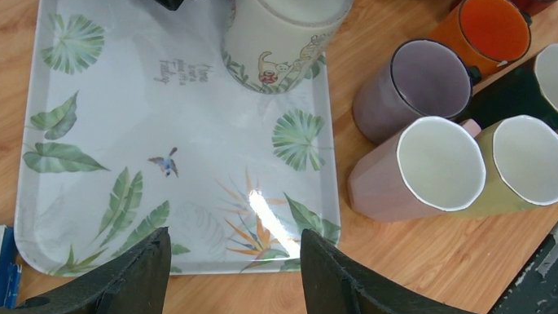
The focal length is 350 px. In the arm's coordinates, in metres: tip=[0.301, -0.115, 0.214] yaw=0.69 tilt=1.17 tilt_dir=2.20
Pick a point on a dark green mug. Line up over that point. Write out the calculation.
Dark green mug: at (534, 91)
Spot straight below the gripper: (205, 268)
Gap right in the picture ≈ 0.303 m
Gap up in the picture ≈ 0.164 m
Picture right, in the arm's axes = (cos(yaw), sin(yaw)) = (cos(0.69), sin(0.69)) = (0.771, 0.637)
Picture up, in the arm's axes = (-sin(yaw), cos(yaw)) = (-0.637, 0.771)
Move = gap right × picture right + gap up × picture up = 0.303 × (0.771, 0.637) + 0.164 × (-0.637, 0.771) = (0.129, 0.319) m
Target = tip + move = (0.301, -0.115) + (0.129, 0.319) = (0.430, 0.204) m
Distance to move = √(0.129² + 0.319²) = 0.344 m
Lined up before the move (within 0.02 m)? 0.344 ≥ 0.02, so no
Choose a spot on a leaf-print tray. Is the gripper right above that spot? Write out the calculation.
Leaf-print tray: at (160, 147)
Spot straight below the gripper: (205, 268)
Gap right in the picture ≈ -0.050 m
Gap up in the picture ≈ 0.119 m
Picture right, in the arm's axes = (cos(yaw), sin(yaw)) = (cos(0.69), sin(0.69)) = (0.771, 0.637)
Picture up, in the arm's axes = (-sin(yaw), cos(yaw)) = (-0.637, 0.771)
Move = gap right × picture right + gap up × picture up = -0.050 × (0.771, 0.637) + 0.119 × (-0.637, 0.771) = (-0.114, 0.060) m
Target = tip + move = (0.301, -0.115) + (-0.114, 0.060) = (0.187, -0.055) m
Distance to move = √((-0.114)² + 0.060²) = 0.129 m
Lined up (within 0.02 m)? 0.129 ≥ 0.02, so no
